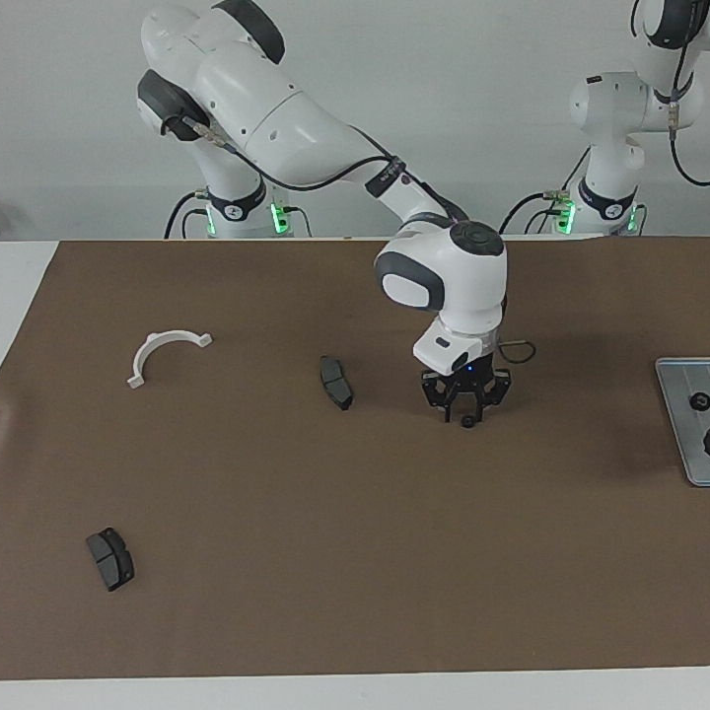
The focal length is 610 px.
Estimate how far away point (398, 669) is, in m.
0.781
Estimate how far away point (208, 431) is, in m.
0.977
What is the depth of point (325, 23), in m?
1.496
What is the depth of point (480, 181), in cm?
193.1
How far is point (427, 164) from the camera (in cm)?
185.6
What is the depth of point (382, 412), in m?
1.002
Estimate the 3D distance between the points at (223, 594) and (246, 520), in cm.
10.6
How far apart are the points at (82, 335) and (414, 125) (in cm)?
108.0
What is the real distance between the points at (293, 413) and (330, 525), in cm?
20.5
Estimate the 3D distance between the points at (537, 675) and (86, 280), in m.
1.047
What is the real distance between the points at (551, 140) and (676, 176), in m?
0.442
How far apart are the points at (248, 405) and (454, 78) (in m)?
1.096
